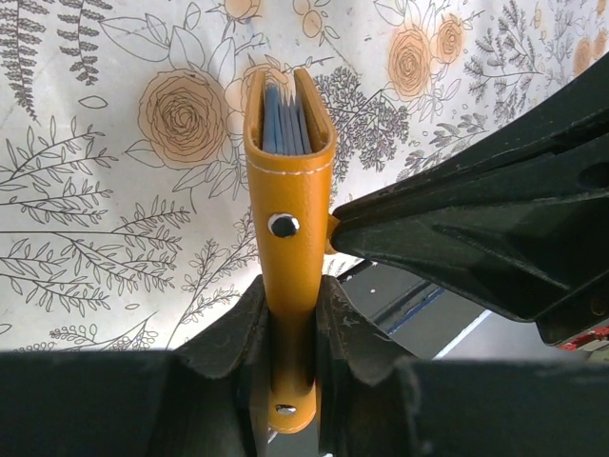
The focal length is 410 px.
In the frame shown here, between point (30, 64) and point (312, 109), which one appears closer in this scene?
point (312, 109)

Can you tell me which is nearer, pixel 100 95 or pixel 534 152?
pixel 534 152

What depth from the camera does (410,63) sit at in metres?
0.248

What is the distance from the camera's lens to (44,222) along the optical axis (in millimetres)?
148

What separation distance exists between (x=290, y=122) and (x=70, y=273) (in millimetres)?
113

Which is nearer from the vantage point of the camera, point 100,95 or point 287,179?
point 287,179

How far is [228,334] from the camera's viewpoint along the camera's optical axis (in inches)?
3.43

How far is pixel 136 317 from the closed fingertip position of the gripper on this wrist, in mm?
79

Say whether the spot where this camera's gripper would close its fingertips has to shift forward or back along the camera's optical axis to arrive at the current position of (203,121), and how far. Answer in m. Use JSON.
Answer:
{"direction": "forward", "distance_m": 0.028}

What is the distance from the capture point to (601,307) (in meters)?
0.126

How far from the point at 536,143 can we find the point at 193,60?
0.431ft

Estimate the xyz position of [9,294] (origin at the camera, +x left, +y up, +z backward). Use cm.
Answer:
(10.7, -2.4, -14.6)

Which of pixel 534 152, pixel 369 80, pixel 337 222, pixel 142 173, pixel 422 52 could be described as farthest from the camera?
pixel 422 52

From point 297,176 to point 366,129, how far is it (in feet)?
0.545

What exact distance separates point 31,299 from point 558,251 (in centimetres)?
18.6

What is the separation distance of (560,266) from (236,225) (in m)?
0.135

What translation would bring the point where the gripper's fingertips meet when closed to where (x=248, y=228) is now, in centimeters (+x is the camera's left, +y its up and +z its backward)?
(2.5, 2.1, -5.4)

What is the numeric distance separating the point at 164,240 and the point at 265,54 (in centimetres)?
9.6

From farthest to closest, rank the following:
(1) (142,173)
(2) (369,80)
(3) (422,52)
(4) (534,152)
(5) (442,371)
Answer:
1. (3) (422,52)
2. (2) (369,80)
3. (1) (142,173)
4. (4) (534,152)
5. (5) (442,371)

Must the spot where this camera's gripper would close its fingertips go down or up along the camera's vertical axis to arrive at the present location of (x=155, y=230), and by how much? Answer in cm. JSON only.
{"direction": "up", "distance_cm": 1.9}

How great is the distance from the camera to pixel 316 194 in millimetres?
87

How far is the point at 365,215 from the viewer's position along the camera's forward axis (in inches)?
5.40

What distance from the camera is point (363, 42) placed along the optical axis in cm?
22.2

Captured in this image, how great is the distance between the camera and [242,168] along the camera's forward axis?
0.194 m

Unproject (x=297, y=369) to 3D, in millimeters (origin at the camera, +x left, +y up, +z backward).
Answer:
(2, -42, -120)

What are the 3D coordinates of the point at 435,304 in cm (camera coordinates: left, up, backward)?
(-10.4, -6.0, -32.3)

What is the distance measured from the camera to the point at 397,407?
3.5 cm
